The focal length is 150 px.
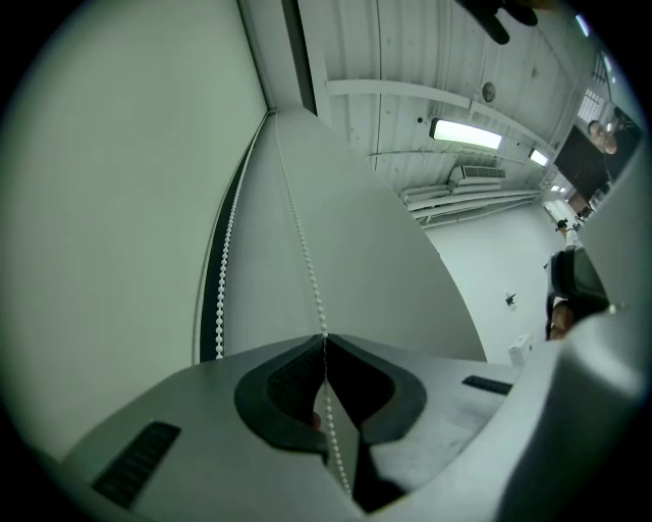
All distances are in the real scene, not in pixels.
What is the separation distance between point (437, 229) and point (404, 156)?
116.1 centimetres

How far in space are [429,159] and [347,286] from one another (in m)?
2.090

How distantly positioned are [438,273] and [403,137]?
5.626 feet

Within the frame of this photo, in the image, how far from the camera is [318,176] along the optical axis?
223 millimetres

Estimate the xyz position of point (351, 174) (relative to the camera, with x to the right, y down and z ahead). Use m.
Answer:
(0.038, -0.131, 0.217)

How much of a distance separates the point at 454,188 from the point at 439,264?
2294mm

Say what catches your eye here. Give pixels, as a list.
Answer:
- chain [304,247]

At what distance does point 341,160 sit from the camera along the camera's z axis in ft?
0.802

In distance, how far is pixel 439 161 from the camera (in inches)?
56.20

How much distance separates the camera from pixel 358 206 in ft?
0.597

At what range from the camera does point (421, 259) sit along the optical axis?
0.459 ft

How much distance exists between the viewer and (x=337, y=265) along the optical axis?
5.87 inches

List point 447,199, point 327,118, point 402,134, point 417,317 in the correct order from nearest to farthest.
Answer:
point 417,317, point 327,118, point 402,134, point 447,199

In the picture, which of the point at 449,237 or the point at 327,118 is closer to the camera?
the point at 327,118

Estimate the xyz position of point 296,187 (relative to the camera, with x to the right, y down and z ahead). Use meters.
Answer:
(-0.045, -0.109, 0.215)

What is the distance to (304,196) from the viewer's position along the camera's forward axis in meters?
0.202

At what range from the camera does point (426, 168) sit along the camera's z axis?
150.6 cm

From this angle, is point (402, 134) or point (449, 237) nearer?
point (402, 134)
